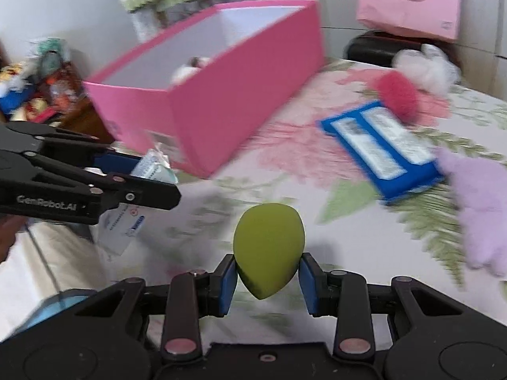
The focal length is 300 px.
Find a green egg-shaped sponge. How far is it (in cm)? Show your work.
Pixel: (269, 232)
Endpoints: (269, 203), (269, 296)
Apparent size = 296 - 203 = 93 px
Real size ≈ 4.3 cm
Distance = focal length * real size / apparent size = 300 * 4.3 / 93 = 13.9 cm
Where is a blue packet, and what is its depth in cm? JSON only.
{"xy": [397, 163], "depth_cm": 23.9}
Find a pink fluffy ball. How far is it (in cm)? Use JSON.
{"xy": [397, 93], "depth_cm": 28.2}
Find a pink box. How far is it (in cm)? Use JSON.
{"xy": [263, 47], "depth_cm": 29.8}
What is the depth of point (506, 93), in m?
0.74
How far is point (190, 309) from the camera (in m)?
0.07
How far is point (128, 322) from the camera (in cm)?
6.4
